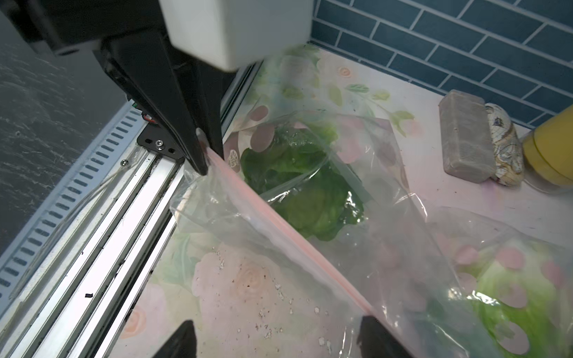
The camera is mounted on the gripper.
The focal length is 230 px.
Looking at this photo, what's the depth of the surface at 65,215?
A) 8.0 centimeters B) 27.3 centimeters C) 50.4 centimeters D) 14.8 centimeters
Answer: B) 27.3 centimeters
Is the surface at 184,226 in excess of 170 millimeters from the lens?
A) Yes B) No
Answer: A) Yes
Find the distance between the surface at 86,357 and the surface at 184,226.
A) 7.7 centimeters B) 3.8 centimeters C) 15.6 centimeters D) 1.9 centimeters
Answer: C) 15.6 centimeters
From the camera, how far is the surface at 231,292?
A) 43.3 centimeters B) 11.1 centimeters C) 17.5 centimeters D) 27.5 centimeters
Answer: D) 27.5 centimeters
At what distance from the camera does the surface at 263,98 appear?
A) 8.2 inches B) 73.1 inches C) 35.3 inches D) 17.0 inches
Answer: D) 17.0 inches
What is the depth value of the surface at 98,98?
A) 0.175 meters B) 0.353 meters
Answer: B) 0.353 meters
